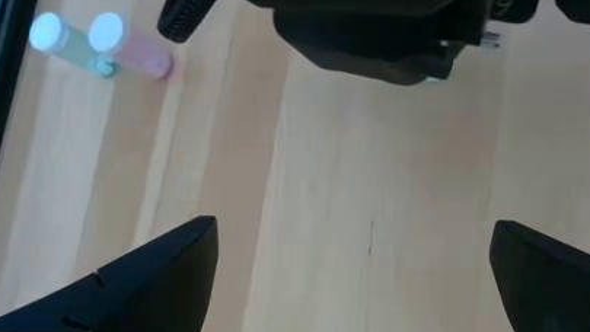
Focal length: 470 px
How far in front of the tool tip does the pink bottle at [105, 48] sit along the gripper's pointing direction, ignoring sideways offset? approx. 20.8 cm
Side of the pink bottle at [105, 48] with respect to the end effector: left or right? left
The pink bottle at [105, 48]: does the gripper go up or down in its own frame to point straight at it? up
